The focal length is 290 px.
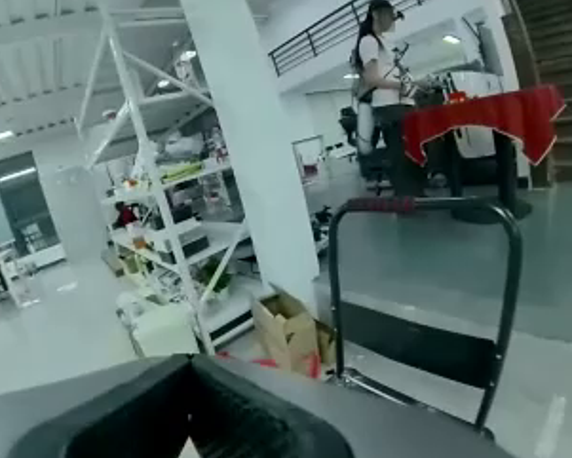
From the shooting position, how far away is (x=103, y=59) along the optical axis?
1238mm

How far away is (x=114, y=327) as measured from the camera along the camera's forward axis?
2047 mm

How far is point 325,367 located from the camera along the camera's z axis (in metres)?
1.35

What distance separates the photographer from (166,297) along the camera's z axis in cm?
189.3

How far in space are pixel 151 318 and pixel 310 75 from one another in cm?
762.6

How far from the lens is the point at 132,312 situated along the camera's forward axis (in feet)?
4.90

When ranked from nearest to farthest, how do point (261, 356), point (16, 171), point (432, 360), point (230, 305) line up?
point (432, 360) < point (261, 356) < point (230, 305) < point (16, 171)

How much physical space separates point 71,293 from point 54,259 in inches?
93.75

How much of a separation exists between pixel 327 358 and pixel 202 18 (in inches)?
69.73

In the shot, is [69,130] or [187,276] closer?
[187,276]

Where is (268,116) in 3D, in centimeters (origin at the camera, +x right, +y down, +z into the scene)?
(-6.6, -55.1, 137.2)

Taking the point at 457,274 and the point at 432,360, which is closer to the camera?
the point at 432,360

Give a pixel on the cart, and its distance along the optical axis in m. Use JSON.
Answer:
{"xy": [415, 344], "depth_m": 0.758}

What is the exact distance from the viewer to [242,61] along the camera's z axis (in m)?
1.26

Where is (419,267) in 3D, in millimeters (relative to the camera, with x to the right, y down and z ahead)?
(711, 199, 1554)

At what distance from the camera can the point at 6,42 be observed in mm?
1398

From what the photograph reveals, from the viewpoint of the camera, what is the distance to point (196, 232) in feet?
4.84

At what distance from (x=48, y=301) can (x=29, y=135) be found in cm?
357.1
